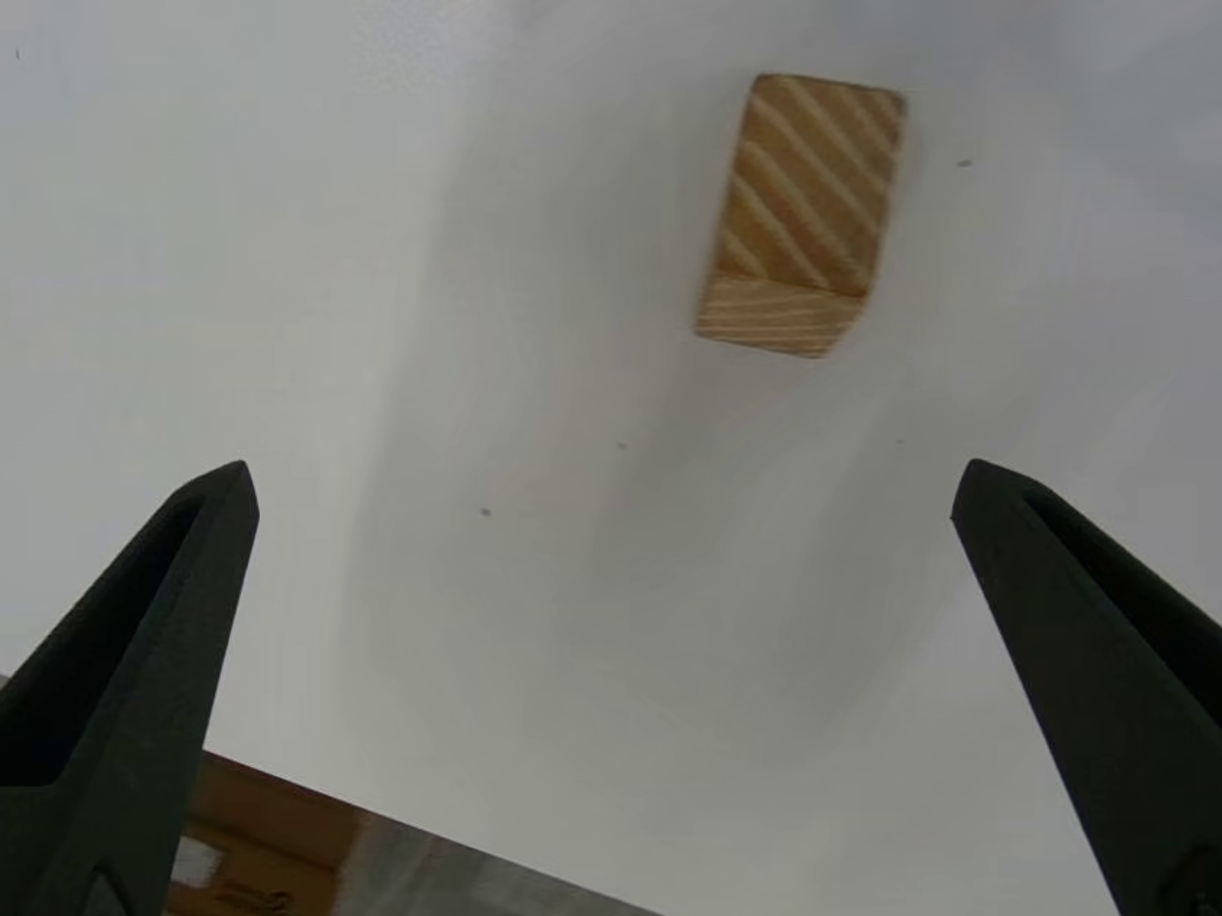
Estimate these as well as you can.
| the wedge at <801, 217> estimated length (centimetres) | 5 |
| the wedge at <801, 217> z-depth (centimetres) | 15 |
